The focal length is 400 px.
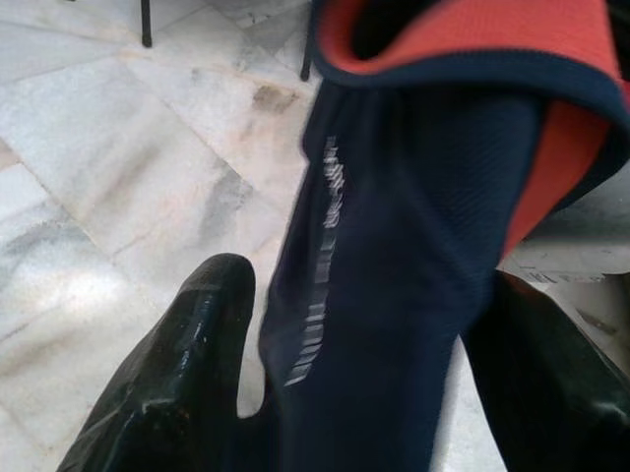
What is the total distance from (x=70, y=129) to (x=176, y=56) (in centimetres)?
32.6

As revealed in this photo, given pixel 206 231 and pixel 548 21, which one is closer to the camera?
pixel 548 21

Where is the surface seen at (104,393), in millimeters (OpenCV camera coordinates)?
(-33, 24, 60)

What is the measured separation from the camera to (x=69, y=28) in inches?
40.08

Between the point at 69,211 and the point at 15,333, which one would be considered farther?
the point at 69,211

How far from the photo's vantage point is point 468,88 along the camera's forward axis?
0.070 metres

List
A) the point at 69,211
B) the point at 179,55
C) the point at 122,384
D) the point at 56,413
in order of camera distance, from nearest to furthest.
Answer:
the point at 122,384 → the point at 56,413 → the point at 69,211 → the point at 179,55

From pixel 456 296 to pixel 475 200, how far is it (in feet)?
0.058

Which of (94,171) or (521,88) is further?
(94,171)

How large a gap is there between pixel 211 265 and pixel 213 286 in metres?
0.013

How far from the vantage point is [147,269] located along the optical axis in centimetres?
80.2

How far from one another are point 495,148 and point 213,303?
58 mm

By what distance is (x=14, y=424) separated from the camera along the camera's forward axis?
66.2 cm

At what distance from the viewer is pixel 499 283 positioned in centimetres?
7.9

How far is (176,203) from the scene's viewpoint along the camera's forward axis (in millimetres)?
873

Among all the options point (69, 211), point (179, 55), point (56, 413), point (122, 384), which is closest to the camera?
point (122, 384)

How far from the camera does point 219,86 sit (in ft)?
3.356

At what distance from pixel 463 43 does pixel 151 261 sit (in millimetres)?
831

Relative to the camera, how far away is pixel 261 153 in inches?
37.80

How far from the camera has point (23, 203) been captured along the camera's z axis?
82.0cm

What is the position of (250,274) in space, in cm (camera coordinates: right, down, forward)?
(-1.7, 1.0, 9.7)

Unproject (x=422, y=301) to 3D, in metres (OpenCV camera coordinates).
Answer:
(0.019, 0.012, 0.073)
